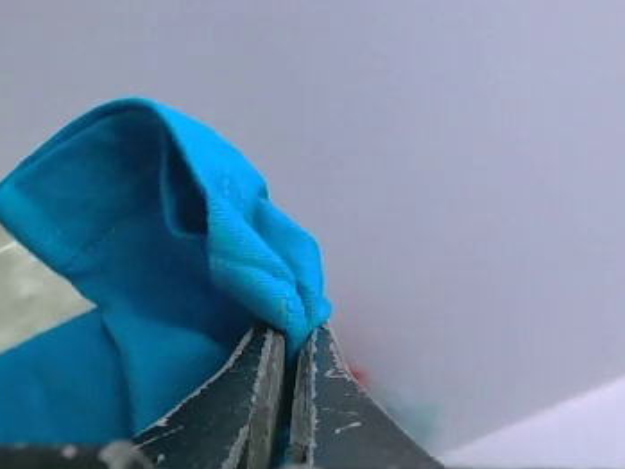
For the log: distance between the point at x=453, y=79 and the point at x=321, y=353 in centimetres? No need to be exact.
about 62cm
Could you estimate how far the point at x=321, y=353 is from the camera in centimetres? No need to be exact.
about 12cm
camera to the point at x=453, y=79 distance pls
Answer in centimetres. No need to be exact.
about 70cm
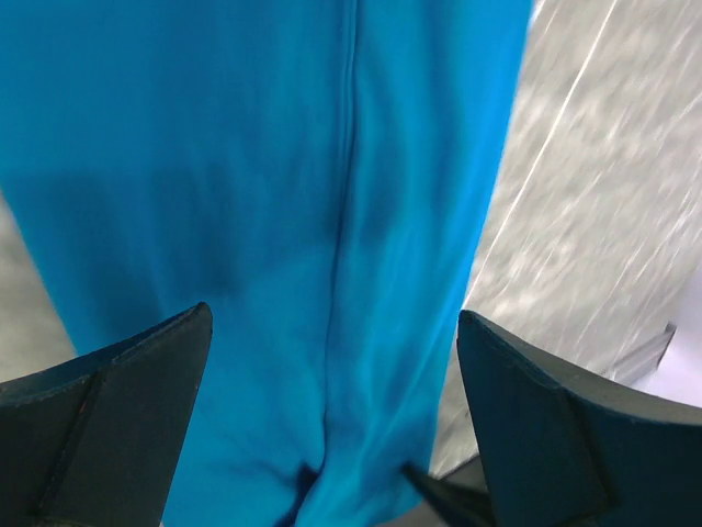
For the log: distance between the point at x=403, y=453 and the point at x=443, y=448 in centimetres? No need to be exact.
about 8cm
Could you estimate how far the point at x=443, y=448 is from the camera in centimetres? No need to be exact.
about 36cm
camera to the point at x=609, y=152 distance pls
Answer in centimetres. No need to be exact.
about 30cm
